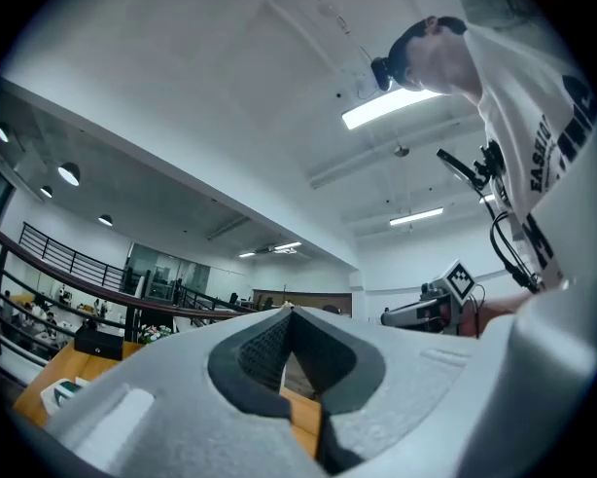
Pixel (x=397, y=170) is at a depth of 251.0 cm.
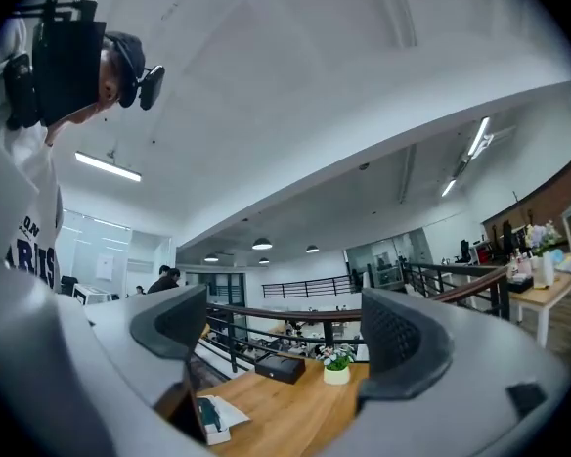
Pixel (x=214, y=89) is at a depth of 154.4 cm.
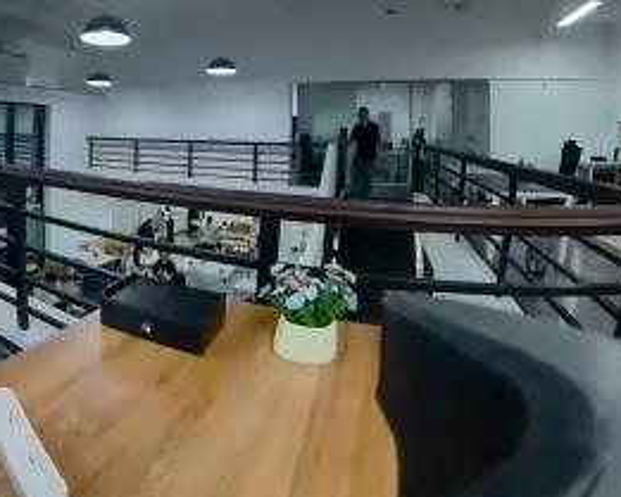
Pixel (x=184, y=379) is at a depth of 65.0 cm.
